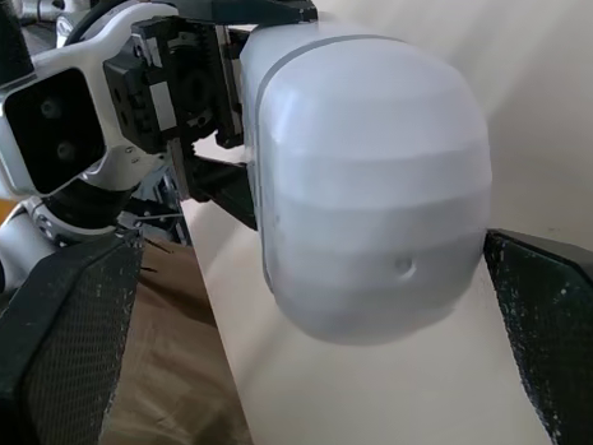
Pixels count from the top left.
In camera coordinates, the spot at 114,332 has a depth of 8 centimetres.
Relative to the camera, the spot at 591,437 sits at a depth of 7 centimetres.
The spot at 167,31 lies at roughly 17 centimetres from the camera.
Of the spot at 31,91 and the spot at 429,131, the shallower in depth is the spot at 429,131.
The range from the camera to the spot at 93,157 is 18 centimetres.
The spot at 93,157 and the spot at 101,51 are 4 centimetres apart.
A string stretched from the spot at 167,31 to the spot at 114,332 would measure 12 centimetres.
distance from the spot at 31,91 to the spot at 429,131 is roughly 13 centimetres
